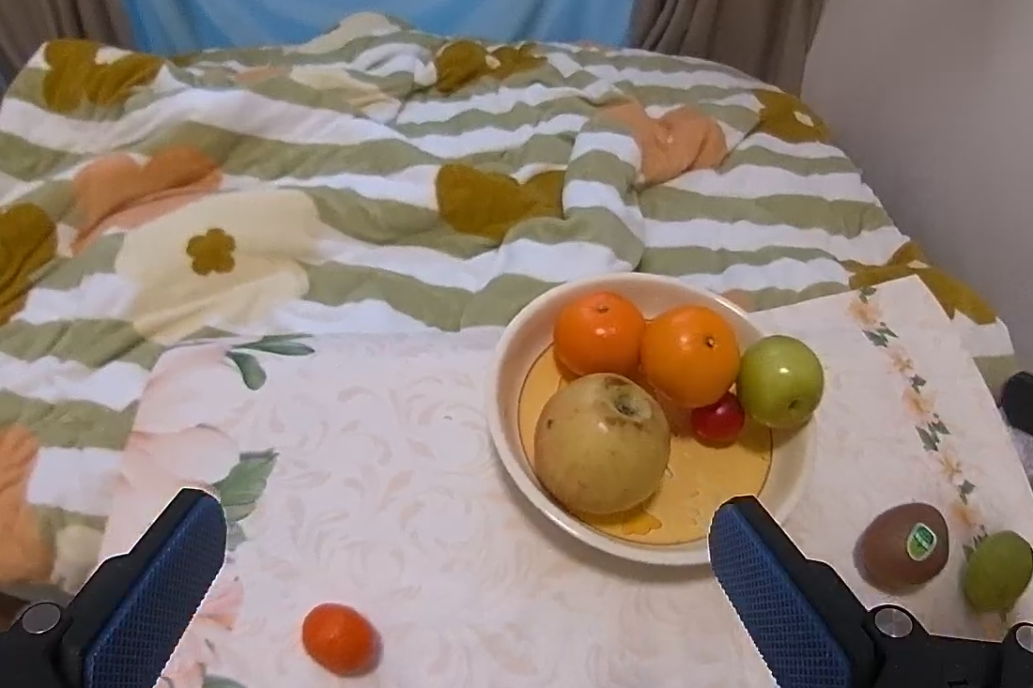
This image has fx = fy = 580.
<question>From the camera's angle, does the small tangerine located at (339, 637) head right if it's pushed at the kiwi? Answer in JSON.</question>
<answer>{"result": "yes"}</answer>
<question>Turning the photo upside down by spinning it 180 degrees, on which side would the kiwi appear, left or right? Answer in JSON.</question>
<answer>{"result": "left"}</answer>
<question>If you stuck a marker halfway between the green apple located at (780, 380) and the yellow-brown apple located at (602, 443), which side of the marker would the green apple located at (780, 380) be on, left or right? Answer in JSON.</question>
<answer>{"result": "right"}</answer>
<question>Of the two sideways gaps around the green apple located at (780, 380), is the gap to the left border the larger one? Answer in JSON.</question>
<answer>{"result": "yes"}</answer>
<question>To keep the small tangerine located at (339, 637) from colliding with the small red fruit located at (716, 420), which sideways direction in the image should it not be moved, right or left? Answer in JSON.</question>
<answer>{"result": "right"}</answer>
